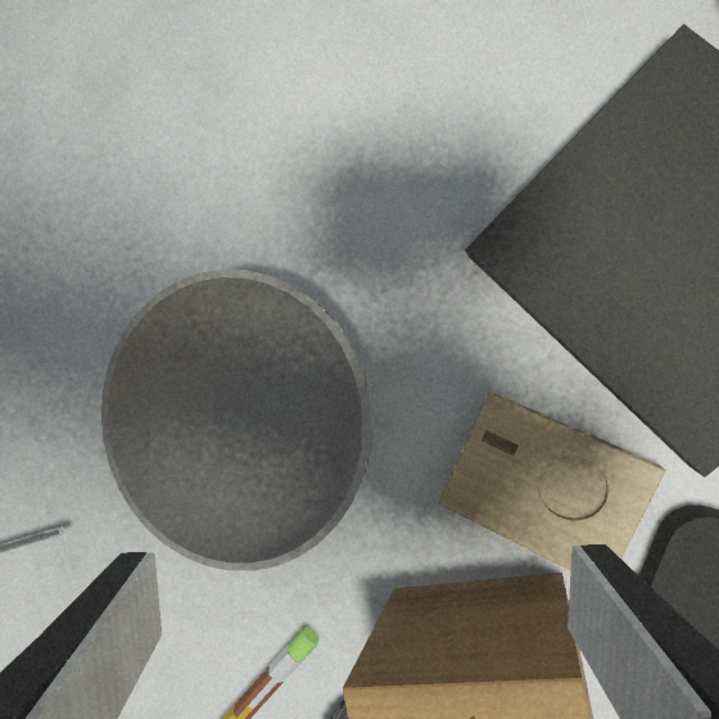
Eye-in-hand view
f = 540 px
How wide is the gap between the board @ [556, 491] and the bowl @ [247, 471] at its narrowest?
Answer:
3.5 cm
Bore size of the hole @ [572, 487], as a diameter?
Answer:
2.4 cm
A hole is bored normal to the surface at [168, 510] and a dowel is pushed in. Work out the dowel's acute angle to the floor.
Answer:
16 deg
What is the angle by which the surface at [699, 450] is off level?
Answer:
0 deg
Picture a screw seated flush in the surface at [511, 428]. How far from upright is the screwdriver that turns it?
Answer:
0 deg
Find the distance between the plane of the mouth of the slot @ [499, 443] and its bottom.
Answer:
0.7 cm
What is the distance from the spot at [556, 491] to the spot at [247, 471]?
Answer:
13.1 cm
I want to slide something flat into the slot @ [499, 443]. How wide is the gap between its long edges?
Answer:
0.5 cm
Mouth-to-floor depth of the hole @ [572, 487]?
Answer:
0.3 cm
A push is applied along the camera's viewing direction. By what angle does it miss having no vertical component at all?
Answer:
73 deg
